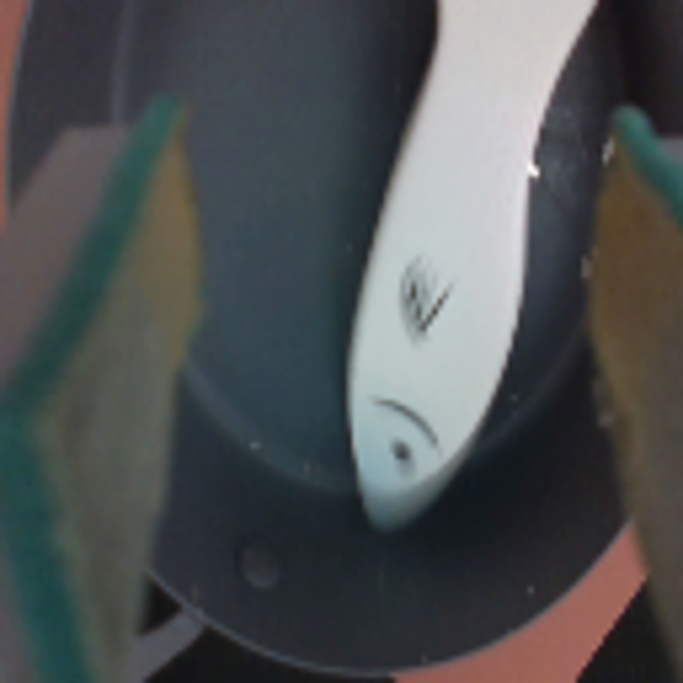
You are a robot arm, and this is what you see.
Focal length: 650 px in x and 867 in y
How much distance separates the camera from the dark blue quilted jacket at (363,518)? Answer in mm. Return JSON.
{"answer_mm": null}
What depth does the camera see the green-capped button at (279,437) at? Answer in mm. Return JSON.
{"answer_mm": null}
Let me know whether the pan at (242,296) is farther from the camera than 300mm. Return JSON.
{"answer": false}
Between the spot at (125,72) and the spot at (317,461), which is at greater depth? Return JSON.
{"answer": "spot at (317,461)"}
is there a white fish here
Return JSON.
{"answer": true}
